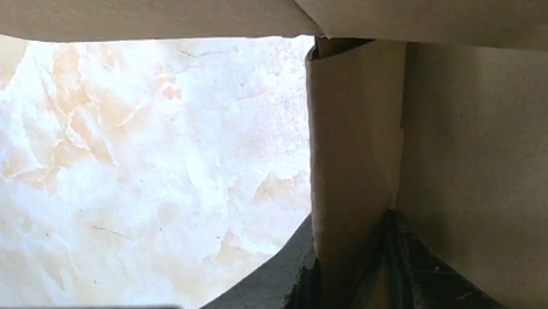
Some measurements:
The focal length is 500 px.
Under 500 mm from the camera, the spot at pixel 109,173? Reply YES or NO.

YES.

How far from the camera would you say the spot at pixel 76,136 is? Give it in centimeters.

Its depth is about 20.5 cm.

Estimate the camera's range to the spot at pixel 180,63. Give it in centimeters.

Its depth is about 17.1 cm.

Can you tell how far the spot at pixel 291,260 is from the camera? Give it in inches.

The depth is 4.0 in.

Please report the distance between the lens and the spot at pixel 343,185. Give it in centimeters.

Approximately 11.4 cm.

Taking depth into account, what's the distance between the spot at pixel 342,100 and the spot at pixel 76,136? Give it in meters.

About 0.134 m apart.

